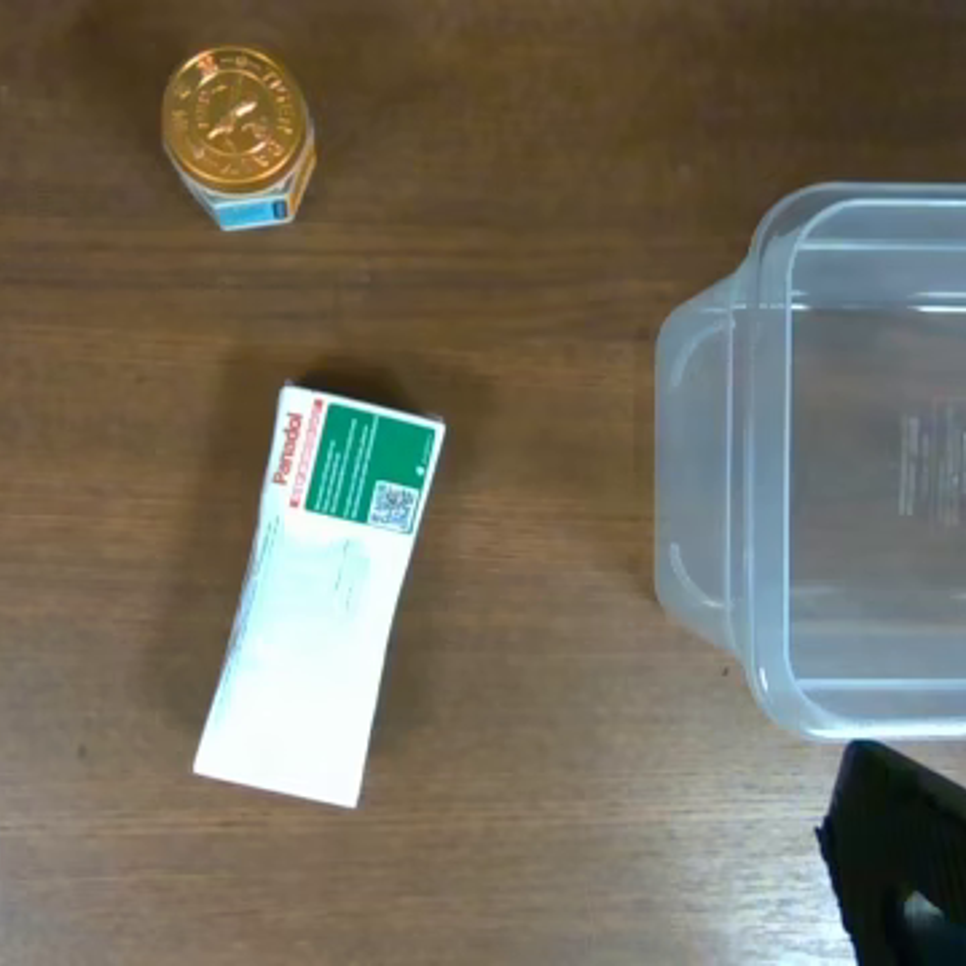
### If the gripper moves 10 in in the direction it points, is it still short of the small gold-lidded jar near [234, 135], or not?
No

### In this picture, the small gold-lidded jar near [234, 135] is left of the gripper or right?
Left

